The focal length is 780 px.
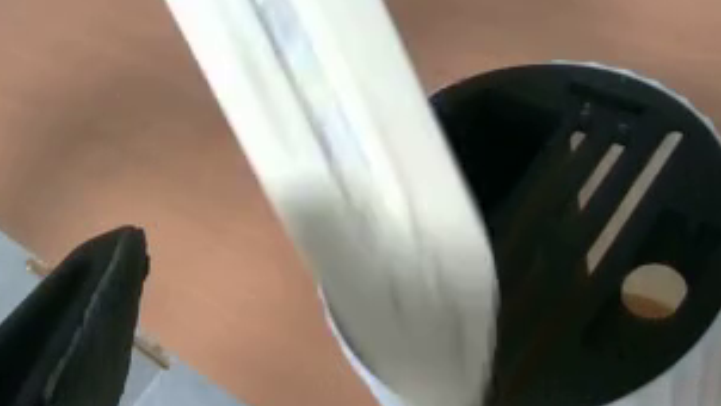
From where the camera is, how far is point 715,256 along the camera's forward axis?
0.840ft

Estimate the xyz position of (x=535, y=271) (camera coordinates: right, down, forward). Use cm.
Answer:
(6.3, 2.4, 27.7)

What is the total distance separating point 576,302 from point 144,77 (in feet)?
1.957

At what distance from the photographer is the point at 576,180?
291 millimetres

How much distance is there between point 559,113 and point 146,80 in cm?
54.5

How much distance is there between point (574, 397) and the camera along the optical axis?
24.9 centimetres

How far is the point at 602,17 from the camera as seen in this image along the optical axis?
1.959 ft

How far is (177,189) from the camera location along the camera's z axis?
2.180 ft

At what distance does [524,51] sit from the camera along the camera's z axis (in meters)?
0.606

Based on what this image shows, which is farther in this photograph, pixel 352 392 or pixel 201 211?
pixel 201 211

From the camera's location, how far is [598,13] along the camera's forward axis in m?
0.602

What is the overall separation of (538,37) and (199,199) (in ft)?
0.978

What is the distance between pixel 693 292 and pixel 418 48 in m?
0.425

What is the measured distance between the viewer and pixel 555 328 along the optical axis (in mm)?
263

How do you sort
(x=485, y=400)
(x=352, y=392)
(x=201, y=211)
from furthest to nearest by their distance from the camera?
1. (x=201, y=211)
2. (x=352, y=392)
3. (x=485, y=400)

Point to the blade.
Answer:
(318, 103)

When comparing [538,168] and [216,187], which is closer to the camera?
[538,168]

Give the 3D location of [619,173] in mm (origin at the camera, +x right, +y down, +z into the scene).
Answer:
(96, -11, 286)
